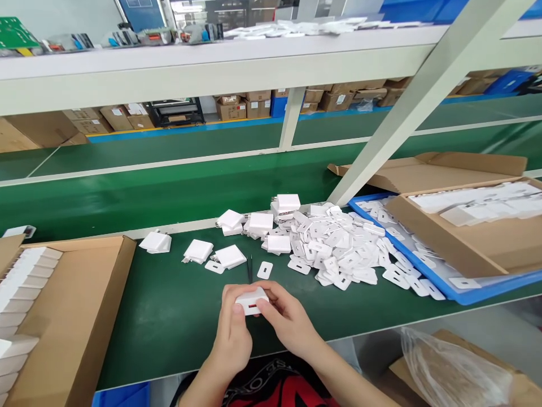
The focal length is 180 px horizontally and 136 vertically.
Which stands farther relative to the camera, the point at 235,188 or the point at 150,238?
the point at 235,188

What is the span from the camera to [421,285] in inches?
17.87

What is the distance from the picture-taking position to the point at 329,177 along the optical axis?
2.573 ft

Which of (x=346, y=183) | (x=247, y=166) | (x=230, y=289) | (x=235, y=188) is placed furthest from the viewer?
(x=247, y=166)

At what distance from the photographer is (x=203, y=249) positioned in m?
0.40

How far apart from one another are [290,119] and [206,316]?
0.83 meters

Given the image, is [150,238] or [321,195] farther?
[321,195]

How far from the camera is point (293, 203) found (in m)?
0.46

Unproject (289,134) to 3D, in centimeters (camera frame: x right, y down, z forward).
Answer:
(7.1, -37.7, 77.0)

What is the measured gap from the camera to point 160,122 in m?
2.67

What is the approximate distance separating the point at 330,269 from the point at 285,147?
676 mm

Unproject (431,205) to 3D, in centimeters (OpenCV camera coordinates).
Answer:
(40.4, 0.9, 55.0)

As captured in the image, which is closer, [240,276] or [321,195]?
[240,276]

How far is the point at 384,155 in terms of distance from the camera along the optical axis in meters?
0.41

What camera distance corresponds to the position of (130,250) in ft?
1.27

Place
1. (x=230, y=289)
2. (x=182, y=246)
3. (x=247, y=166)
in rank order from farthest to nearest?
(x=247, y=166) → (x=182, y=246) → (x=230, y=289)

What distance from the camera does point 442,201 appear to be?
0.55 m

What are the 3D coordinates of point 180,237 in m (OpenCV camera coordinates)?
(-0.260, 0.128, 0.473)

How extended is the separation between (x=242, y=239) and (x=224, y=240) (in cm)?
5.3

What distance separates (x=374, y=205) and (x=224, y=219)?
45.6 cm

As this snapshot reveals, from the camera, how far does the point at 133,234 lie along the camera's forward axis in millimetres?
447

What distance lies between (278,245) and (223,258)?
0.13 metres

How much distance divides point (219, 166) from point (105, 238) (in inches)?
21.20
